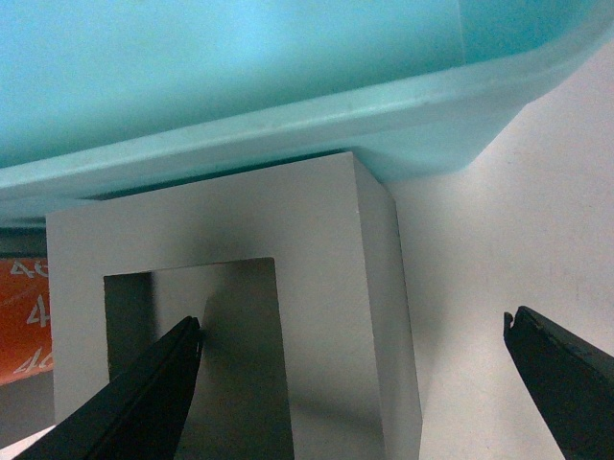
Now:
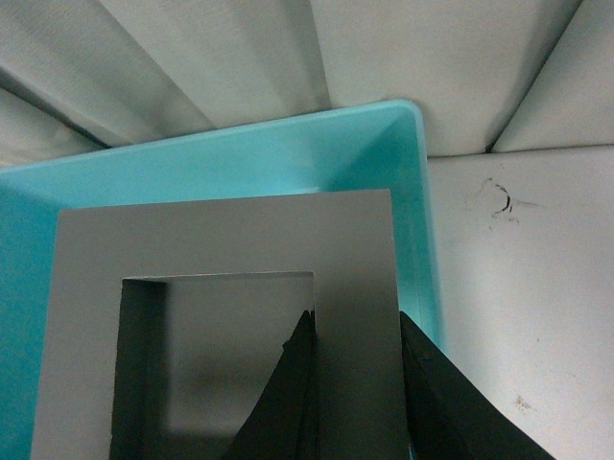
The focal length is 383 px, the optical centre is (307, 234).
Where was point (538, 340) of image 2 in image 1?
out of view
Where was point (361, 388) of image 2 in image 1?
moved
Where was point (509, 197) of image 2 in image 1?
out of view
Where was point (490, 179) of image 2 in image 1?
out of view
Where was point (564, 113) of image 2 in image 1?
out of view
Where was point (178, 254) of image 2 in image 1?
moved
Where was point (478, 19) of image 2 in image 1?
out of view
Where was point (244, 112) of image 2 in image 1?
out of view
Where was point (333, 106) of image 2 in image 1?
out of view
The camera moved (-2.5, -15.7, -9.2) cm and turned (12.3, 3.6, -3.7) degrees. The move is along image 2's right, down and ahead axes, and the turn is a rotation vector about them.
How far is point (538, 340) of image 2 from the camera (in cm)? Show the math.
Match in image 1: out of view, so can't triangulate
Depth by eye ≈ 25.7 cm
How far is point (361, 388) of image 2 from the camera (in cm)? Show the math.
Match in image 1: it moved, so can't triangulate
Depth by eye ≈ 8.4 cm
